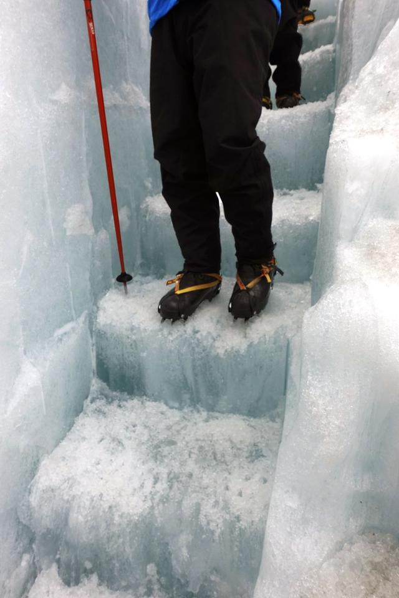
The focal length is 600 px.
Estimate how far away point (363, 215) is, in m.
1.817
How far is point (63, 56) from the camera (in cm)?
218.8
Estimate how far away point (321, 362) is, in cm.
168.4
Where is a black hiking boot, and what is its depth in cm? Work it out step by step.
Location: (187, 294)
Endpoints: (159, 314), (218, 274)
Size in pixels = sqrt((218 - 159)^2 + (314 - 274)^2) = 71 px
Physical size ≈ 28.1 cm
Depth = focal length * physical size / size in pixels = 600 * 28.1 / 71 = 237.5 cm
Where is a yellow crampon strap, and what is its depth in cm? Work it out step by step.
Location: (196, 286)
Endpoints: (166, 284), (221, 281)
Size in pixels = sqrt((221 - 166)^2 + (284 - 281)^2) = 55 px
Physical size ≈ 21.9 cm
Depth = focal length * physical size / size in pixels = 600 * 21.9 / 55 = 238.9 cm
